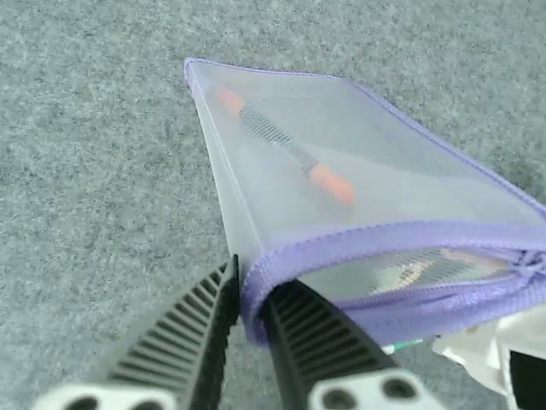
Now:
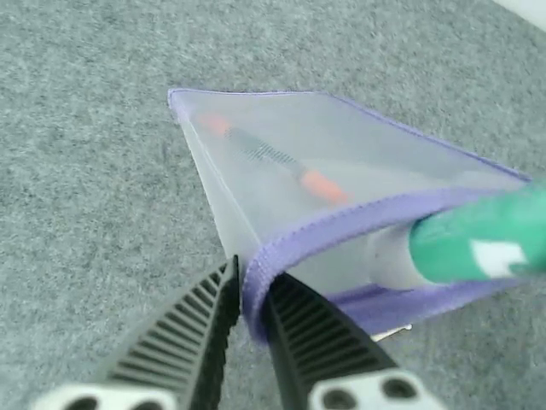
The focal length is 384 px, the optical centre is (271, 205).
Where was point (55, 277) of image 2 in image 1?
[58, 257]
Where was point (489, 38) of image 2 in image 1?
[506, 10]
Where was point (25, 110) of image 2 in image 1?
[23, 86]
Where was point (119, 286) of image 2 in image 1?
[123, 267]
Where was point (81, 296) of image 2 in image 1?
[85, 277]
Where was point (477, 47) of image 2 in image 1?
[494, 19]
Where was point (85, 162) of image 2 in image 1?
[86, 140]
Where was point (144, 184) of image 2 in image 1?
[147, 163]
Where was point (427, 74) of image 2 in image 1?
[441, 49]
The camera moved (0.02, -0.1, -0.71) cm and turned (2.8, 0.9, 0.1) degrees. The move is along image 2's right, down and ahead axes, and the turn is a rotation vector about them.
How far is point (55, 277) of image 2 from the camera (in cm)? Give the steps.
Match in image 1: (58, 257)
Lens distortion: small
With the camera's turn undone = (58, 257) rotated by (-2.8, -0.9, -0.1) degrees = (48, 277)
Disparity in x = 48 - 55 = -7 px, too small to triangulate
Depth ≈ 24.6 cm
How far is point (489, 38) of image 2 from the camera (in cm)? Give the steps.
Match in image 1: (506, 10)
Lens distortion: small
With the camera's turn undone = (506, 10) rotated by (-2.8, -0.9, -0.1) degrees = (492, 34)
Disparity in y = 34 - 38 = -4 px, too small to triangulate
Depth ≈ 36.4 cm
